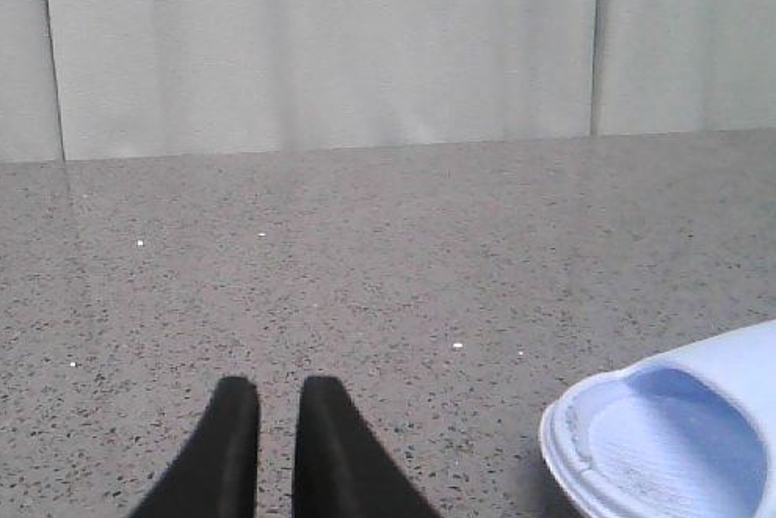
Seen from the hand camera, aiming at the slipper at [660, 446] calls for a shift down.
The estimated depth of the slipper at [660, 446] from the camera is 24.2 centimetres.
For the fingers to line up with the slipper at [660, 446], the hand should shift 12.0 centimetres to the right.
